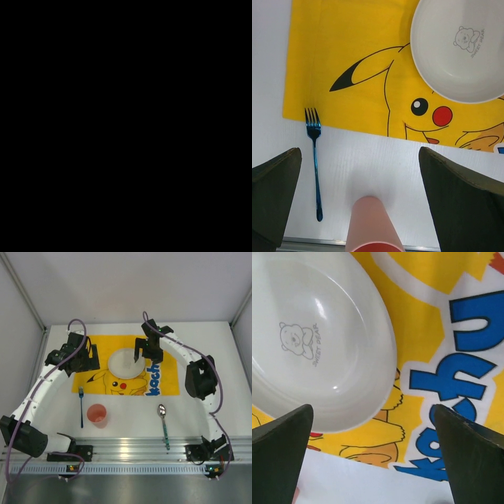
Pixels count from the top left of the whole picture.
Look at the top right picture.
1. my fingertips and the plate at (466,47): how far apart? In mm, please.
281 mm.
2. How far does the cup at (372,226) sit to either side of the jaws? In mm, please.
19 mm right.
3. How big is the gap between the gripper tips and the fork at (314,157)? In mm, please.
222 mm.
